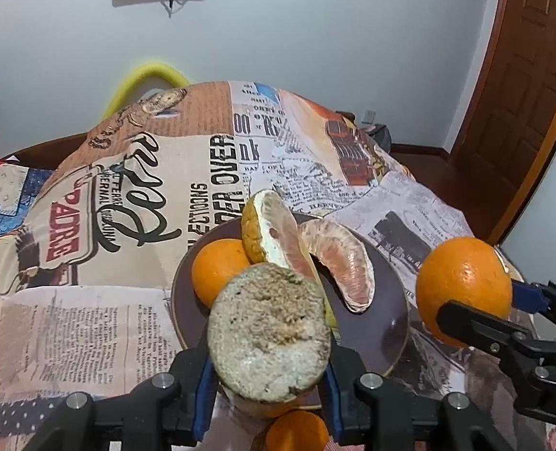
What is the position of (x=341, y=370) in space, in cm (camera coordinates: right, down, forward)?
(1.9, 4.4, 8.1)

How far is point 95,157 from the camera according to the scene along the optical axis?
0.457 meters

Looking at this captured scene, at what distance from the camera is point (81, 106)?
3.624ft

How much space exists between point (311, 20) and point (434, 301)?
1.523 m

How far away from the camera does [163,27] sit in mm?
1031

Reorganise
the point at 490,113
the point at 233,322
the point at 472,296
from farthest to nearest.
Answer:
the point at 490,113 > the point at 472,296 > the point at 233,322

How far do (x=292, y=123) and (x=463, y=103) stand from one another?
2005 millimetres

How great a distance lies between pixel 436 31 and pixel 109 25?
1.834 m

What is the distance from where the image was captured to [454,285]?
133mm

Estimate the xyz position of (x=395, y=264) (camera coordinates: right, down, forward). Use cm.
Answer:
(12.1, 3.8, 28.6)

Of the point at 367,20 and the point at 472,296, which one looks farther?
the point at 367,20

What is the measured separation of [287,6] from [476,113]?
5.000ft

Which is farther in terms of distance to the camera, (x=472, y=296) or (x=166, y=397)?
(x=472, y=296)

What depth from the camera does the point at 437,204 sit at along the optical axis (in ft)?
1.321

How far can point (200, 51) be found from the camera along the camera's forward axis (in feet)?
3.859

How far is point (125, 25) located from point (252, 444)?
4.788 feet

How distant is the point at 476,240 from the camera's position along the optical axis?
0.150 metres

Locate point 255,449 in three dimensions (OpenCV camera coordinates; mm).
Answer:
(-13, 138, 145)

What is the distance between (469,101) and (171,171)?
225.0 cm

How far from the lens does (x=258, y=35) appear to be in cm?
120.9

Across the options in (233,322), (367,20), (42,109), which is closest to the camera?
(233,322)

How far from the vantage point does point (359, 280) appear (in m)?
0.243
